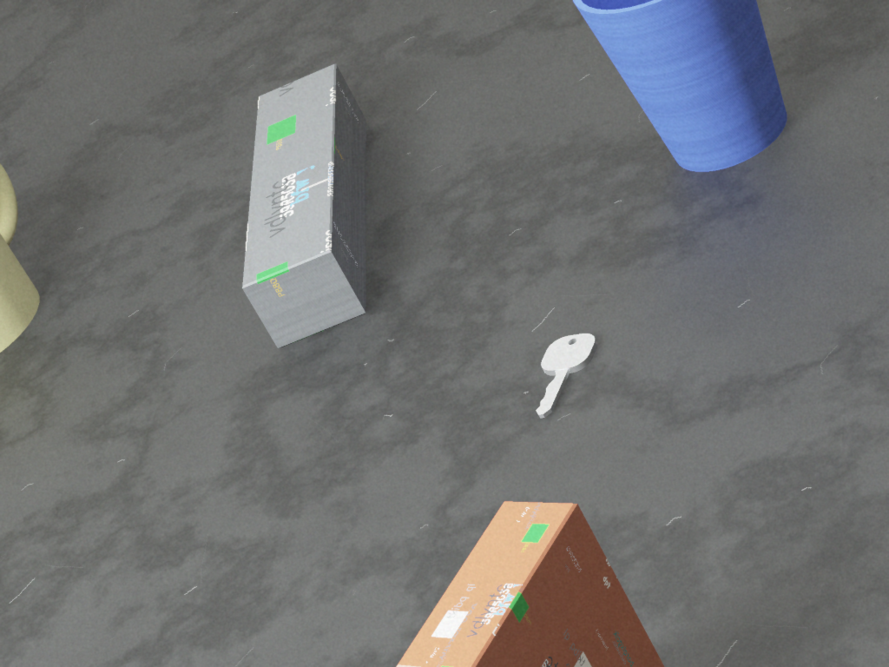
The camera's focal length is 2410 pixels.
Give the 3D distance separating point (472, 585) and the key at pixel (564, 364).
Options: 9.6 inches | 5.3 inches
Answer: 9.6 inches
How much is the distance from the box at pixel (307, 208) to point (413, 273)?
Options: 2.3 inches | 3.9 inches | 6.6 inches
Answer: 2.3 inches
Assess if the key at pixel (564, 364) is at a larger distance from the camera than point (472, 585).
Options: Yes | No
Answer: Yes
Find the real distance, not the image one, between point (321, 77) and point (294, 173).
Options: 3.6 inches | 2.5 inches | 5.2 inches | 7.5 inches
Answer: 3.6 inches
